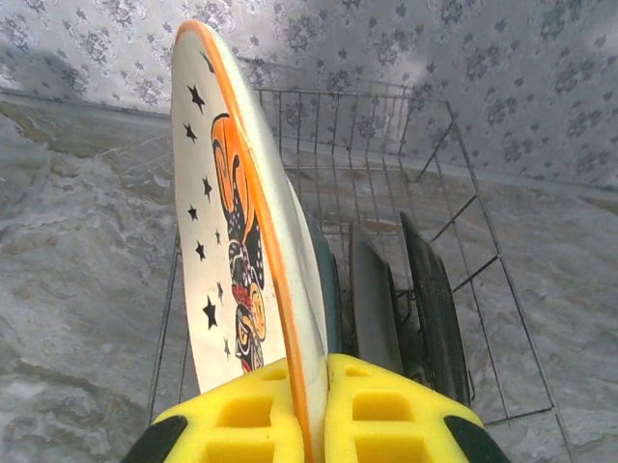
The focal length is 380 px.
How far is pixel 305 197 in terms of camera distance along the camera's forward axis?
54.3cm

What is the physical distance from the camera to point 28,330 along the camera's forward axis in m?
0.415

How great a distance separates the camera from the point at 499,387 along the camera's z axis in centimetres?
41.8

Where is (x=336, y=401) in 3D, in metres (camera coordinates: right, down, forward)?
(0.005, 0.031, 0.069)

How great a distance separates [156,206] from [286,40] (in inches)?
11.02

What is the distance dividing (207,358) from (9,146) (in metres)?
0.536

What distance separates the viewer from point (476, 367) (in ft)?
1.416

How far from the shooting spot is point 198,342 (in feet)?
0.802

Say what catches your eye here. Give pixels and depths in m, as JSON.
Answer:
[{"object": "dish rack", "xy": [463, 193], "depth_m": 0.569}, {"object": "star plate", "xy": [227, 222], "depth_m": 0.172}]

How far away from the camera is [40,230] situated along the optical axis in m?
0.482

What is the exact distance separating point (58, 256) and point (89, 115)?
0.257 m

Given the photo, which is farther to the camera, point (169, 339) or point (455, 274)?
point (455, 274)

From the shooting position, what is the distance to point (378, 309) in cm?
26.7

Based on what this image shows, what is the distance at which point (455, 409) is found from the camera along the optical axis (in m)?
0.065

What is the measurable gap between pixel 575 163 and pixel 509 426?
1.374 feet

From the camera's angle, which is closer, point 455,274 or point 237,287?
point 237,287

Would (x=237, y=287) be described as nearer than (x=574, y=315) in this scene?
Yes

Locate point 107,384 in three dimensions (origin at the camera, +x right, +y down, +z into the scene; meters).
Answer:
(-0.213, 0.161, 0.393)
